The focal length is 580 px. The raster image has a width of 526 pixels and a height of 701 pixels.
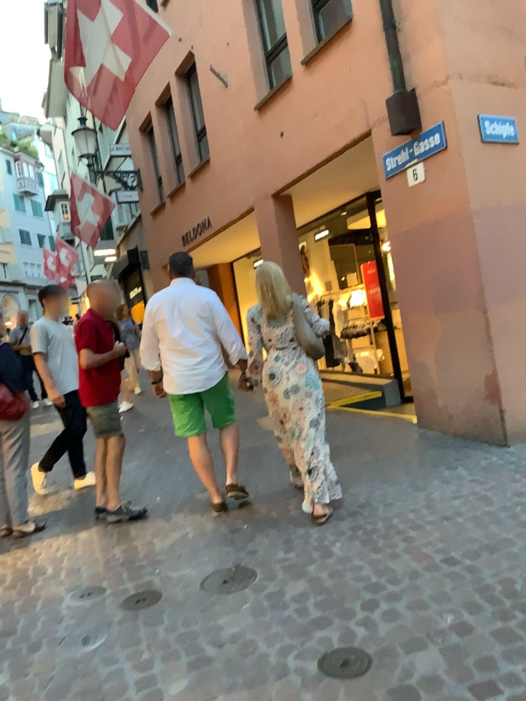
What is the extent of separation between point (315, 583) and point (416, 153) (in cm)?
335

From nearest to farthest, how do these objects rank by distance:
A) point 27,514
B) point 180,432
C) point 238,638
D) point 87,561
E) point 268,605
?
point 238,638 → point 268,605 → point 87,561 → point 180,432 → point 27,514

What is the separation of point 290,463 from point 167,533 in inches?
35.6

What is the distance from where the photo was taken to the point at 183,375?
3809mm

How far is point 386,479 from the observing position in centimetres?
412

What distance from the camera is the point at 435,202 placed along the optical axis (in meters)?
4.66

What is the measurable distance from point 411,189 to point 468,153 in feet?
1.64

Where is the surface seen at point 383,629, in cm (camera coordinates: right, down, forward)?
(48, 113, 231)

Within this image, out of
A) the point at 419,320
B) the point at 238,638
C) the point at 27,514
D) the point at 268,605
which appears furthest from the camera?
the point at 419,320

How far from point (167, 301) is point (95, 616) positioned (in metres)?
1.93

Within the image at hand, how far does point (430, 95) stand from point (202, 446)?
323cm

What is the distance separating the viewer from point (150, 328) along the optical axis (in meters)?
3.91

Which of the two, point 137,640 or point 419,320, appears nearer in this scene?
point 137,640

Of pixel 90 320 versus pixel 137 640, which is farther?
pixel 90 320

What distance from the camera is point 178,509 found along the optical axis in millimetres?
4113

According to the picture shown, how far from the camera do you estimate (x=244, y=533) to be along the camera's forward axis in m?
3.52

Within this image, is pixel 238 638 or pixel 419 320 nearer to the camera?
pixel 238 638

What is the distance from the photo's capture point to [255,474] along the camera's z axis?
475 cm

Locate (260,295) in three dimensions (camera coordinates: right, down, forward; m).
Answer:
(-0.01, -0.31, 3.82)

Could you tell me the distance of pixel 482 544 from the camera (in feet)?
9.50

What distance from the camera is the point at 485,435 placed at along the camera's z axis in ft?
15.1

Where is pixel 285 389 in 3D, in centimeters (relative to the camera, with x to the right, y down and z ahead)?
(15, 29, 370)

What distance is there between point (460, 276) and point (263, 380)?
1.88m
